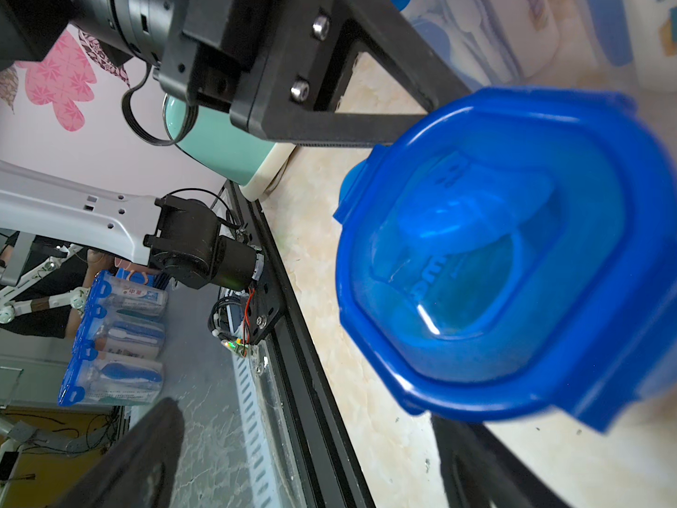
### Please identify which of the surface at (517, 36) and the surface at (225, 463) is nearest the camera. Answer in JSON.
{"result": "surface at (517, 36)"}

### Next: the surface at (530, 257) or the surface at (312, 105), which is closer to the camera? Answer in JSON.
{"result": "surface at (530, 257)"}

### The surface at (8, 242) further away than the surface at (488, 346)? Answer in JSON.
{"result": true}

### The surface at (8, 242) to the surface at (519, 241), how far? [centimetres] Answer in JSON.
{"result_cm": 99.4}

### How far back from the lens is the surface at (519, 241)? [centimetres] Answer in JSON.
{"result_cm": 8.1}

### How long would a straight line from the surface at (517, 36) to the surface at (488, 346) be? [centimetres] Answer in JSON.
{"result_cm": 22.7}

